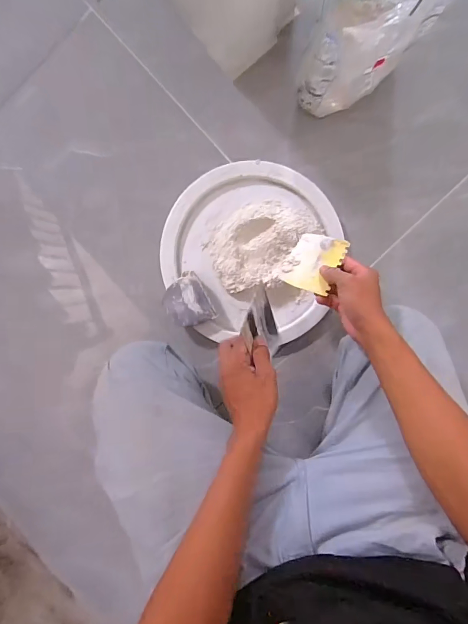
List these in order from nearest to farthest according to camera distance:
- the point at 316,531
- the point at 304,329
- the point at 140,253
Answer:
the point at 316,531 < the point at 304,329 < the point at 140,253

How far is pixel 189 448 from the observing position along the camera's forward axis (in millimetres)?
477

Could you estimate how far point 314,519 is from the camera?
1.359ft

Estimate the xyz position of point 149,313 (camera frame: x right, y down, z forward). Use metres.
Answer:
(-0.156, 0.003, 0.699)

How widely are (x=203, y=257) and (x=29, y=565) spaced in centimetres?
63.1

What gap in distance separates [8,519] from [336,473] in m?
0.636

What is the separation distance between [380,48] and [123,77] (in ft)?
1.293

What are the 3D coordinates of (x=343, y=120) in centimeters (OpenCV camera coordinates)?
(18.5, -31.9, 62.9)

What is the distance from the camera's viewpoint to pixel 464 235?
26.63 inches

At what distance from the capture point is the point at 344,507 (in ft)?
1.372

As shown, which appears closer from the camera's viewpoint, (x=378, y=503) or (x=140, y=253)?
(x=378, y=503)

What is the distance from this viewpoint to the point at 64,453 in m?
0.785

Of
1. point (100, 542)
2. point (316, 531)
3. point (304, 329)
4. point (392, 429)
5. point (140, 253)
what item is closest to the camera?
point (316, 531)

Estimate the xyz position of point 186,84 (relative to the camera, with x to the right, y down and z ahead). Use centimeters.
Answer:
(-7.6, -37.1, 63.2)

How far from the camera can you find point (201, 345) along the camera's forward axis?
2.165ft

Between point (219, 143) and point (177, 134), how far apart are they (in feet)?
0.237

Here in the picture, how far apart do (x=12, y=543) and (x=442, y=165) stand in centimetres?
109.3

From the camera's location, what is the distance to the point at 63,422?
0.781m

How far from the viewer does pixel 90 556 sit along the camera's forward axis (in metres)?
0.787

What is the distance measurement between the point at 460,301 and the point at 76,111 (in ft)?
2.467

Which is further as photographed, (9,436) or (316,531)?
(9,436)

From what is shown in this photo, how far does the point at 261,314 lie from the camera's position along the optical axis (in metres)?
0.517
